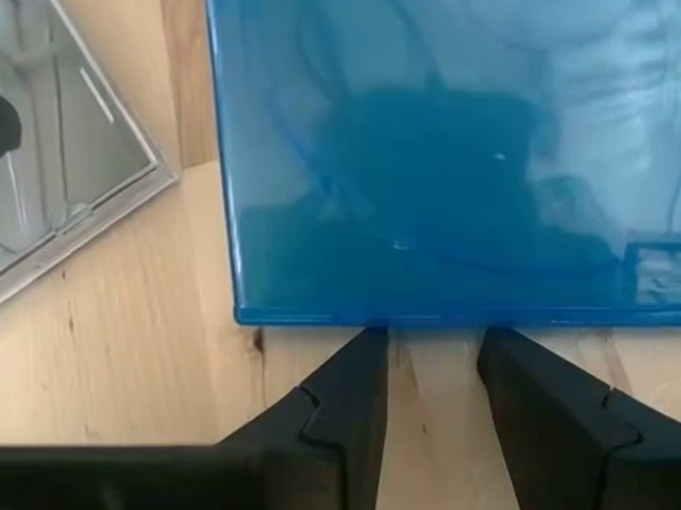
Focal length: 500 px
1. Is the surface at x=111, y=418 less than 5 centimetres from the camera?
no
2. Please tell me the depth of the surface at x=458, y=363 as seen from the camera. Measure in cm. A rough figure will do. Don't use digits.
eleven centimetres
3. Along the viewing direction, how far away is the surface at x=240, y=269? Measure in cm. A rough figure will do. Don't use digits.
twelve centimetres
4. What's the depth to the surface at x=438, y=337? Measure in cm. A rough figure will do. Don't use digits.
eleven centimetres
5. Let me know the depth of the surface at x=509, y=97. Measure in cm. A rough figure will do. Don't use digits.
eleven centimetres
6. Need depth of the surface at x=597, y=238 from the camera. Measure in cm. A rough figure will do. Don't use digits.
eleven centimetres
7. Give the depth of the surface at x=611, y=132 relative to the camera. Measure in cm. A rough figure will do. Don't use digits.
eleven centimetres
